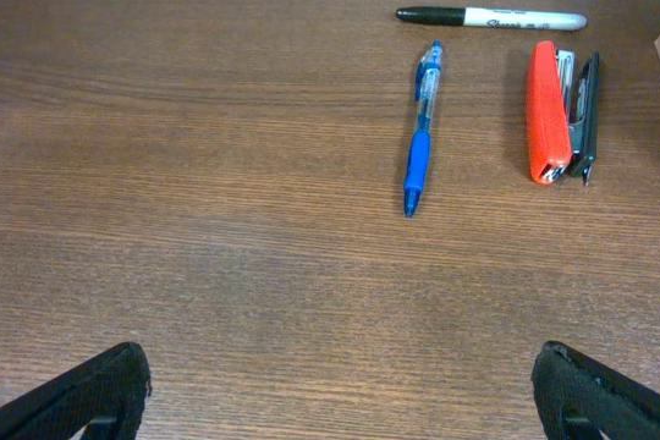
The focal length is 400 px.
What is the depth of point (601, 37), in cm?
28.7
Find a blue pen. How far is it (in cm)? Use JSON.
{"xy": [427, 73], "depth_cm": 26.8}
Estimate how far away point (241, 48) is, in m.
0.302
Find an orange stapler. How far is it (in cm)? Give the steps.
Position in the image: (562, 138)
Endpoints: (527, 112), (597, 114)
Apparent size = √((597 - 527)² + (114 - 112)²) = 70 px
Real size ≈ 4.0 cm
Depth = focal length × real size / apparent size = 400 × 4.0 / 70 = 22.9 cm
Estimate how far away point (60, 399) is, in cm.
6.7
